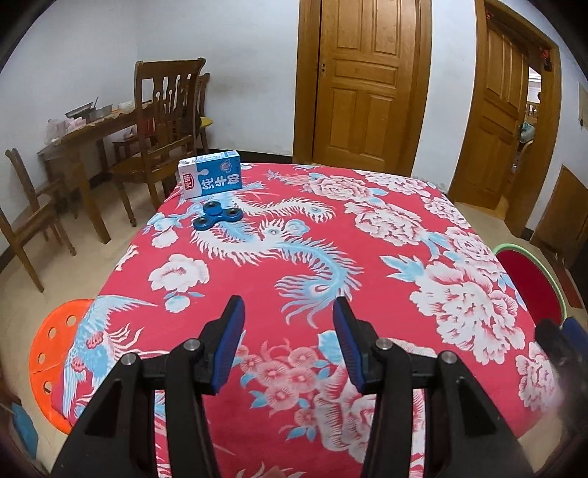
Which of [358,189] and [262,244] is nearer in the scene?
[262,244]

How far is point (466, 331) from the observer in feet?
0.561

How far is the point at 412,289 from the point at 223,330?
211 mm

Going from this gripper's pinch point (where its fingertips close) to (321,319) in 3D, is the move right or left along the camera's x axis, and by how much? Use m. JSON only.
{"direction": "right", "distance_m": 0.027}

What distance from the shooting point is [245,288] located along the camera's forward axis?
0.221 meters

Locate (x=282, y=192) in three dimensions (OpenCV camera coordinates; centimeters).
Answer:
(-1.6, -8.9, 38.5)

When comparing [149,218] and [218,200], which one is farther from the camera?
[149,218]

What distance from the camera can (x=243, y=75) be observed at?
1498 mm

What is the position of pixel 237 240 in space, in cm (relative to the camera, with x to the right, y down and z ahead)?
(-6.7, -0.3, 27.7)

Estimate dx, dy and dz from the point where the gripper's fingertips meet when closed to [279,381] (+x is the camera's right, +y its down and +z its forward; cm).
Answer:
(-0.9, 7.0, 1.8)

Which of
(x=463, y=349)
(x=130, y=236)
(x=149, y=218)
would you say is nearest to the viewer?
(x=463, y=349)

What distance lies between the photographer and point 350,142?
5.925 ft

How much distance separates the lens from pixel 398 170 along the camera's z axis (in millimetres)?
1639

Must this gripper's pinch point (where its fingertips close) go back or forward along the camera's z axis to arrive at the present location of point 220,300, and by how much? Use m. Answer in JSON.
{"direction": "forward", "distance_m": 0.077}

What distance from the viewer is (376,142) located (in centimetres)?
170.2

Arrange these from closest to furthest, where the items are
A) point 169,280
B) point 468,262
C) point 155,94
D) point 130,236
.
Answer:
point 169,280, point 468,262, point 155,94, point 130,236

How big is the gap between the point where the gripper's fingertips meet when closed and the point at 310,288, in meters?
0.095

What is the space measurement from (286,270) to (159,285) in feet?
0.471

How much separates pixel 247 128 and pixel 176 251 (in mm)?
1877

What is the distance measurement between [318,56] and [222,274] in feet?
6.595

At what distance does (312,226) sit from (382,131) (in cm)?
175.8

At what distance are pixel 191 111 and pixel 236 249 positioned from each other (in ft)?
3.580

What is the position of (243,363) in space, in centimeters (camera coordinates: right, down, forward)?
(-3.8, 9.5, 16.0)

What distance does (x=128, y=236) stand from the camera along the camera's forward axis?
1156mm

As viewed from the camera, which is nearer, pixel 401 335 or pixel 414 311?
pixel 401 335

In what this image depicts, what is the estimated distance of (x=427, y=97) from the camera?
112.9 cm

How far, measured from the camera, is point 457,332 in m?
0.172
